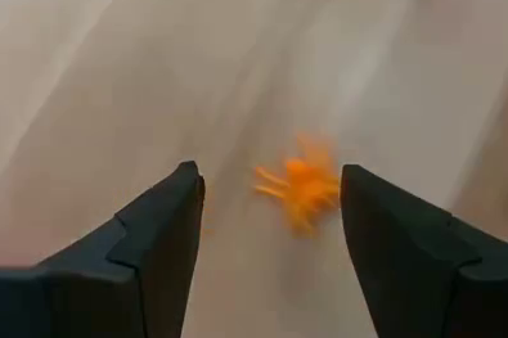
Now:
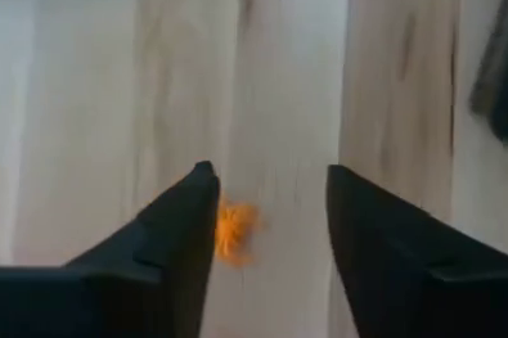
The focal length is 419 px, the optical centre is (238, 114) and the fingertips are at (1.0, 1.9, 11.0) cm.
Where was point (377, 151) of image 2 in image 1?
[504, 190]
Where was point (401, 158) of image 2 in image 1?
out of view
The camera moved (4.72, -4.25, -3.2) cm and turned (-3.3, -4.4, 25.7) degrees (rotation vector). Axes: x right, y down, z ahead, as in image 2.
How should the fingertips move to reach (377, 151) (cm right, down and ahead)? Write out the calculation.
Same point in image 1: (504, 190)
Lens distortion: small
Corrected for the turn = (504, 190) rotated by (3.3, 4.4, -25.7) degrees = (552, 33)
Disparity in x = 552 − 377 = 175 px
Pixels from centre = 552 − 238 = 314 px
Depth = (focal length × move right − pixels from centre × move ahead) / disparity = (419 × 4.72 − 314 × (-3.2)) / 175 = (1977.68 − (-1004.8)) / 175 = 2982.48 / 175 = 17.0 cm
Right of the camera = (x − centre x) × depth / focal length = (377 − 238) × 17.0 / 419 = 5.6 cm
Down from the camera = (y − centre y) × depth / focal length = (151 − 114) × 17.0 / 419 = 1.5 cm
Offset = (right, down, depth) − fingertips = (5.6, 1.5, 17.0) − (1.0, 1.9, 11.0) = (4.6, -0.4, 6.0) cm
Between the fingers? no
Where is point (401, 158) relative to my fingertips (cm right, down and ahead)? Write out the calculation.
Same point in image 1: out of view, so can't triangulate
Depth by eye ≈ 16.2 cm
Right of the camera = (x − centre x) × depth / focal length = (401 − 238) × 16.2 / 419 = 6.3 cm
Down from the camera = (y − centre y) × depth / focal length = (158 − 114) × 16.2 / 419 = 1.7 cm
Offset = (right, down, depth) − fingertips = (6.3, 1.7, 16.2) − (1.0, 1.9, 11.0) = (5.3, -0.2, 5.2) cm
Between the fingers? no
